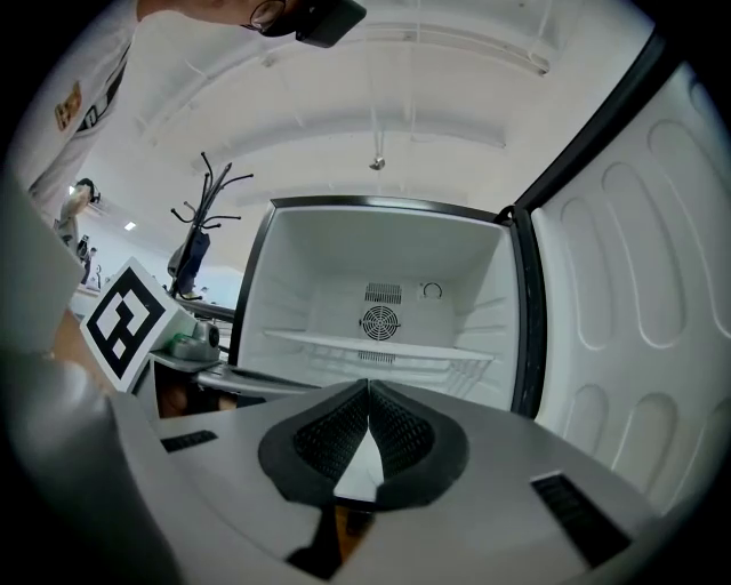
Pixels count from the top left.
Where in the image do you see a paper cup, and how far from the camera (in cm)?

I can't tell, because I don't see any paper cup.

Find the round fan vent. Give the pixel, then the depth in cm.

<382, 323>, 42.1 cm

